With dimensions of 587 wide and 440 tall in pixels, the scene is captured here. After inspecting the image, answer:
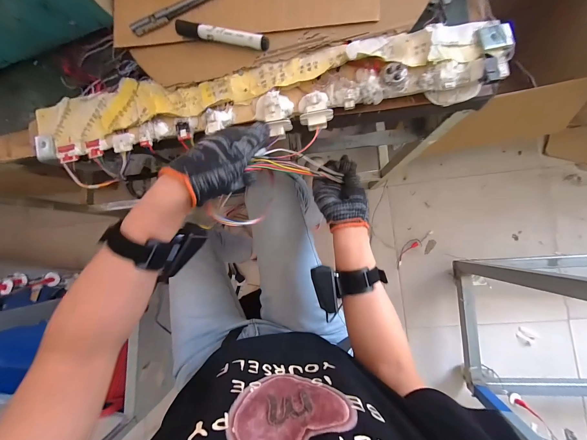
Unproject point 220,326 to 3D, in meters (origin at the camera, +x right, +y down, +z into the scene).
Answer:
(-0.150, 0.219, 0.510)

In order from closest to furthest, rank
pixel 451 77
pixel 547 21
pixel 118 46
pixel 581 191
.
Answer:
pixel 451 77 → pixel 118 46 → pixel 547 21 → pixel 581 191

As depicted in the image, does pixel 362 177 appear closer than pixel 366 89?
No

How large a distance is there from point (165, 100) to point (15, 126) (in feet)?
1.015

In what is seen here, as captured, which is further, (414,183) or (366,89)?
(414,183)

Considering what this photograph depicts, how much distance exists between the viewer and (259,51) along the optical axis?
1.132 ft

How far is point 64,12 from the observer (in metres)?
0.359

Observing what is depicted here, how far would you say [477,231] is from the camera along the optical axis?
41.30 inches

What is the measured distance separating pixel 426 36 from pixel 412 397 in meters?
0.432

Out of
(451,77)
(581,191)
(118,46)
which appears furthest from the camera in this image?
(581,191)

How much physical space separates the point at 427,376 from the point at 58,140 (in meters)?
1.353

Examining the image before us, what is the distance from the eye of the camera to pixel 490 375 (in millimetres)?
867

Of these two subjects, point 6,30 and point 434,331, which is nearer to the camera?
point 6,30

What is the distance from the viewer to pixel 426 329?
3.412ft

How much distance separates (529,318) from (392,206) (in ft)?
2.145

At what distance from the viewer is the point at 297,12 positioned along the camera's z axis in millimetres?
344

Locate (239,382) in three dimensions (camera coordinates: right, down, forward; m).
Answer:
(-0.059, 0.176, 0.271)

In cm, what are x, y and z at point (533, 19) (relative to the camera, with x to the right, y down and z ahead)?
(86.2, -72.1, 89.4)

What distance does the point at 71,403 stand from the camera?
0.690 ft

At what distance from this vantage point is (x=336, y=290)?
1.220 feet

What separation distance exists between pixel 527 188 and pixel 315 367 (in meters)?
1.216

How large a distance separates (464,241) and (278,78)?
1.058 meters

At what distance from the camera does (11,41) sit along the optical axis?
15.46 inches
